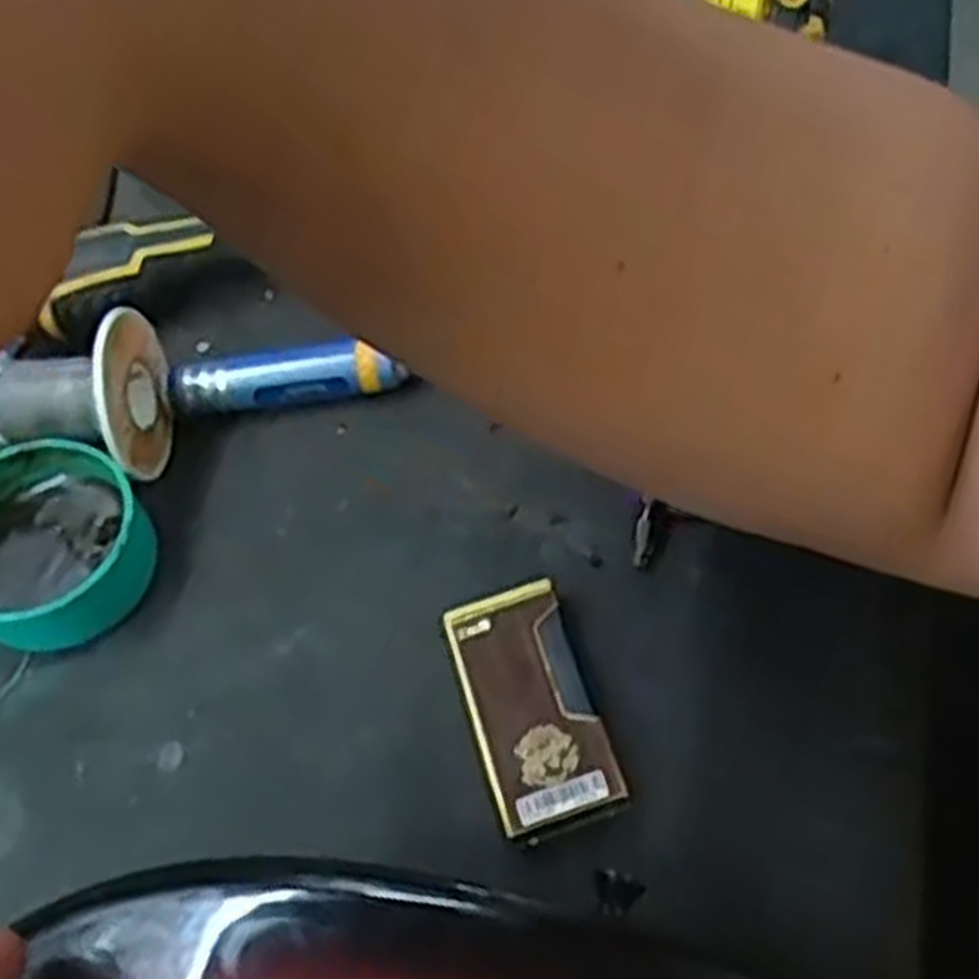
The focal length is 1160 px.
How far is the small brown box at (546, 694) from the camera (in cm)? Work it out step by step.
Opposite edges: (488, 596), (571, 825)
Actual size: about 6.9 cm
Size in pixels = sqrt((571 - 488)^2 + (825 - 596)^2) = 244 px
Depth = focal length * actual size / size in pixels = 1160 * 6.9 / 244 = 32.8 cm
